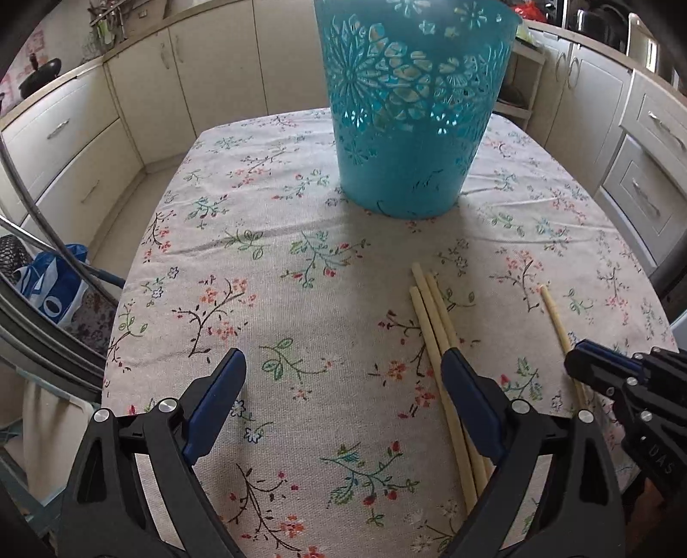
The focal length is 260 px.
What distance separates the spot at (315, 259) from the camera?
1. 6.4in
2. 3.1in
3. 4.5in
1.
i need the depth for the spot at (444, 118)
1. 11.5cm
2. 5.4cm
1.
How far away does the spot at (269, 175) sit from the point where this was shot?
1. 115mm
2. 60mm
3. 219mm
3.
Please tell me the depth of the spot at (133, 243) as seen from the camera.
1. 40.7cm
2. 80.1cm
2.
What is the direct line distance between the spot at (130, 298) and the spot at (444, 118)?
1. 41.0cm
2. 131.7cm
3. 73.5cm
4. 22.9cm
4.
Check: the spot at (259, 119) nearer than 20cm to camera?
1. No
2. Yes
1.
